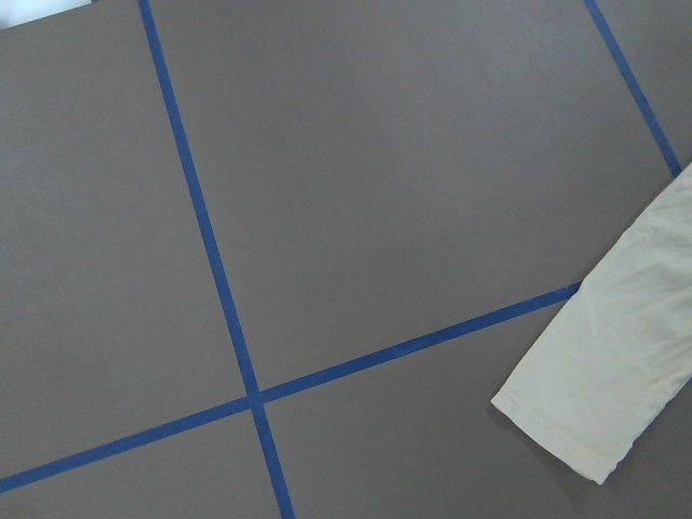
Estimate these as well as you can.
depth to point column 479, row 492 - 0.379 m
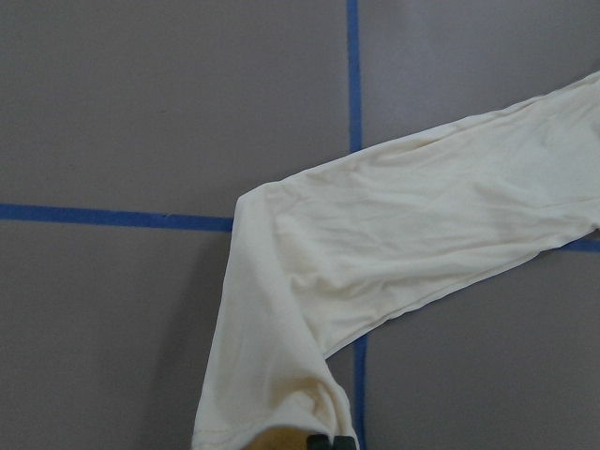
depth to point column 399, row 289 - 0.298 m
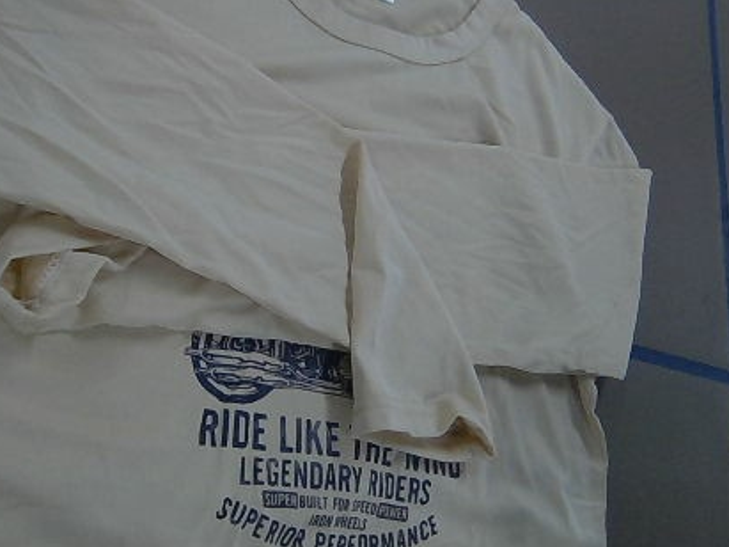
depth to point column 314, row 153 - 0.438 m
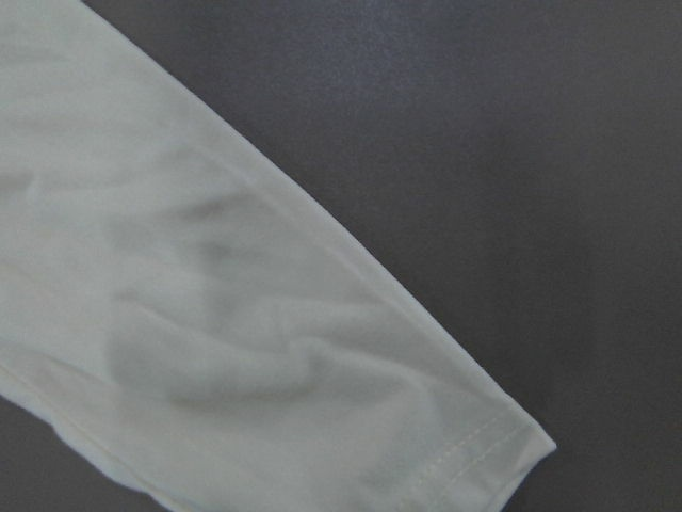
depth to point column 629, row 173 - 0.161 m
